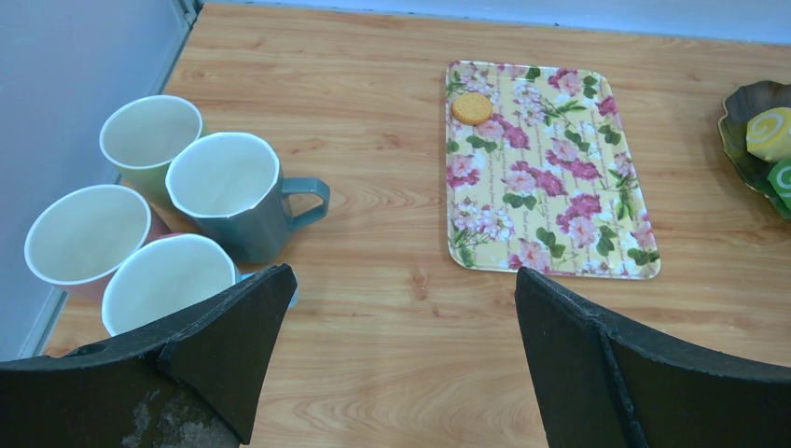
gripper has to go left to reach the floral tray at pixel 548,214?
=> no
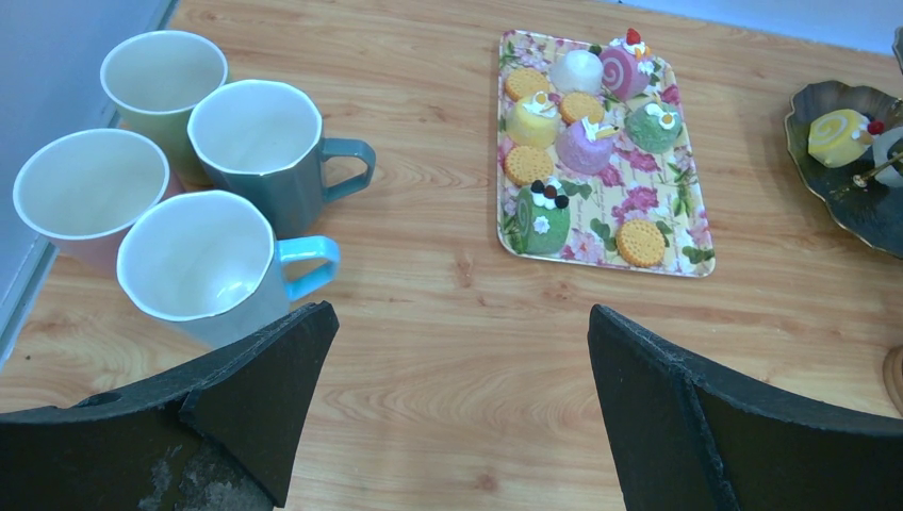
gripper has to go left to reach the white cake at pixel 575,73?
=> no
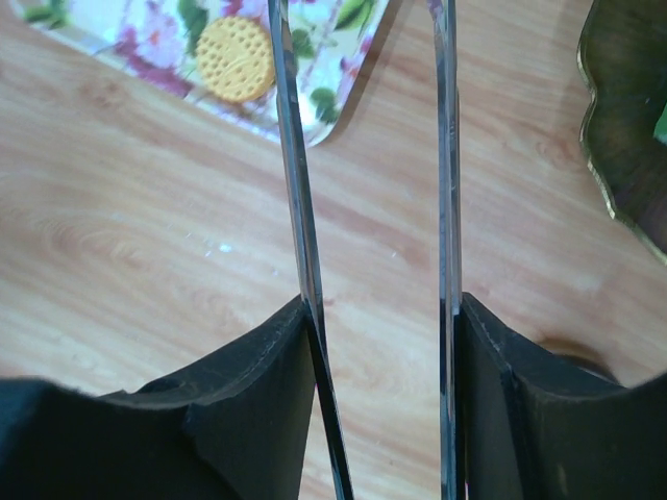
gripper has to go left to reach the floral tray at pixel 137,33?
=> yes
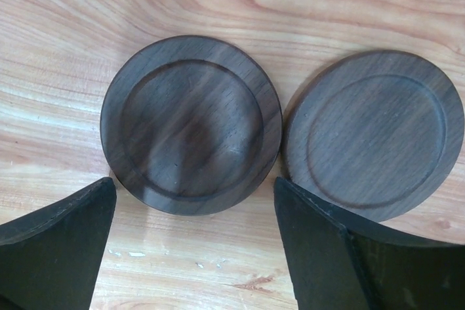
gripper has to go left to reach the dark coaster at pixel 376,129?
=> no
